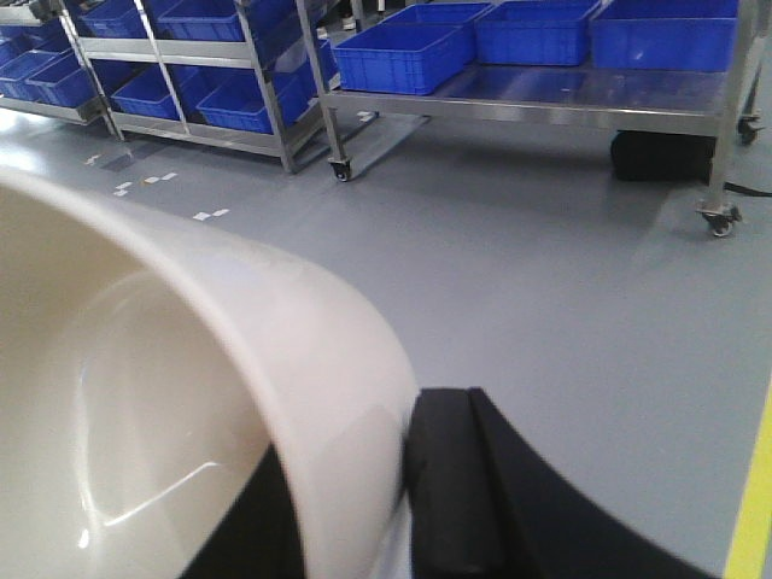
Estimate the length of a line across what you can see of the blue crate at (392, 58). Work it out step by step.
Physical span ≈ 47.1 cm
Opposite edges: (335, 57), (462, 60)
Span in pixels = √((462 - 335)² + (60 - 57)²) = 127 px
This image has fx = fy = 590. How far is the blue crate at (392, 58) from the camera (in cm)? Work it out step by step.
Distance from the camera = focal length · physical span / span in pixels = 590 · 47.1 / 127 = 218.8 cm
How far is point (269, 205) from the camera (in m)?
2.406
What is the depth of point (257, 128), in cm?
257.5
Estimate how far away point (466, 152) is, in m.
2.485
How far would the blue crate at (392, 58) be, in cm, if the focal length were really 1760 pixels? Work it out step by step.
Distance from the camera = focal length · physical span / span in pixels = 1760 · 47.1 / 127 = 652.7 cm
